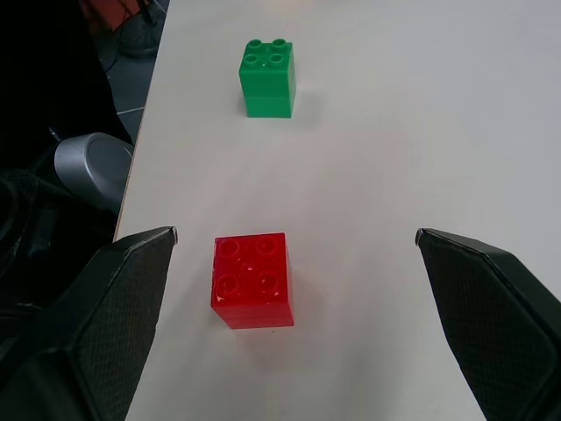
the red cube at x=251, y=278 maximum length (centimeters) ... 4
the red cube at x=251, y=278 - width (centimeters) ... 3
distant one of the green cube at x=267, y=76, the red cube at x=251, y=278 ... green cube
